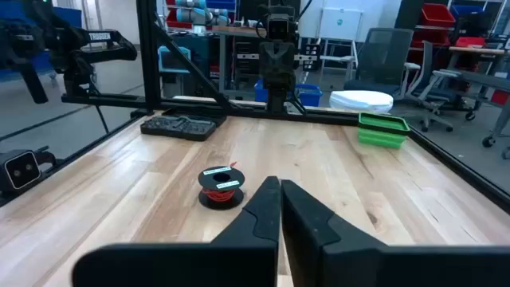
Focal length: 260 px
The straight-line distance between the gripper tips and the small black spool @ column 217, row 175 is 0.279 meters.
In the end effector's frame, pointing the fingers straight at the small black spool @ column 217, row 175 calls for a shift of 0.068 meters left and 0.120 meters down.
